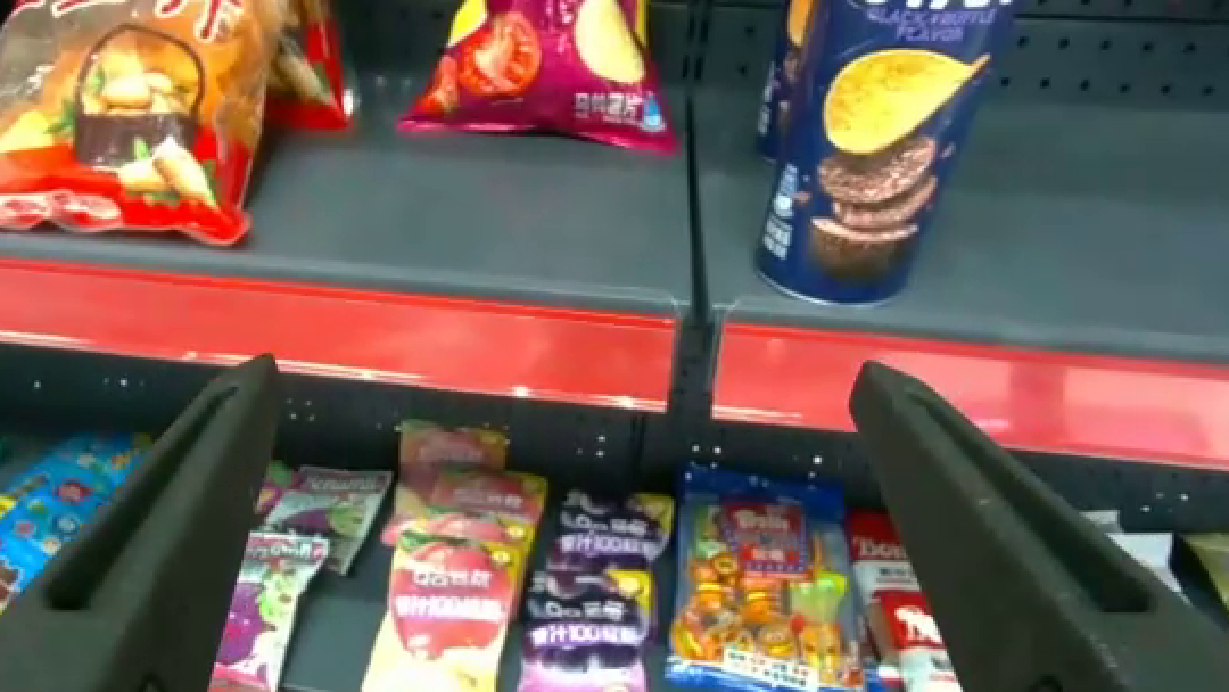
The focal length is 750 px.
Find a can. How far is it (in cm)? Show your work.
Pixel: (897, 51)
Opposite edges: (794, 118), (955, 158)
Span in the image = √((955 - 794)² + (158 - 118)²) = 166 px
Actual span ≈ 6.0 cm
Depth = focal length · actual span / span in the image = 750 · 6.0 / 166 = 27.1 cm
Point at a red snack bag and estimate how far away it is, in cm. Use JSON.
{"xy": [103, 139], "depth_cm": 36.3}
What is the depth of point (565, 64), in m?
0.423
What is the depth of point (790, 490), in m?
0.716
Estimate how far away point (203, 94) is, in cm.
36.9
